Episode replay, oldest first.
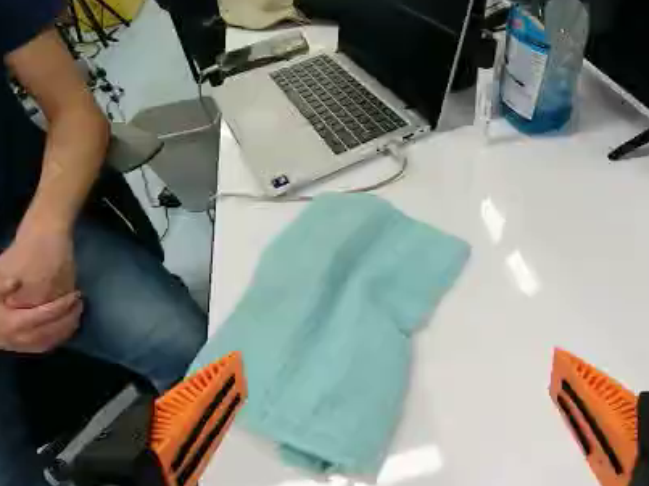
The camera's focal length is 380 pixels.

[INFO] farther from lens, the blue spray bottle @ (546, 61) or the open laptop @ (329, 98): the open laptop
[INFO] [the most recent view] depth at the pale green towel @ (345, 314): 32.0 centimeters
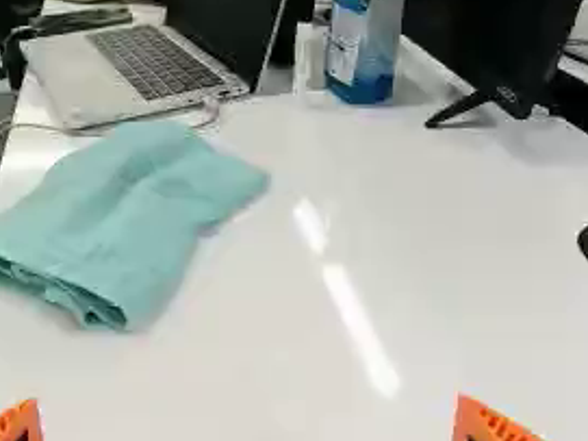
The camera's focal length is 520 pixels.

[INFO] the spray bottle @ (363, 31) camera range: 59.7 centimeters
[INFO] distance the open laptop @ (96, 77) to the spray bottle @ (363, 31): 32.4 centimeters
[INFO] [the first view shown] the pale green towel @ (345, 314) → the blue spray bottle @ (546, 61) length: 33.3 centimeters
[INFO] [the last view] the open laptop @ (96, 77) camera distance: 65.8 centimeters
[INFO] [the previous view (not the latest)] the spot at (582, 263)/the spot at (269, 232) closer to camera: the spot at (582, 263)
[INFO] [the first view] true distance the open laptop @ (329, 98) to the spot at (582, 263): 41.0 centimeters
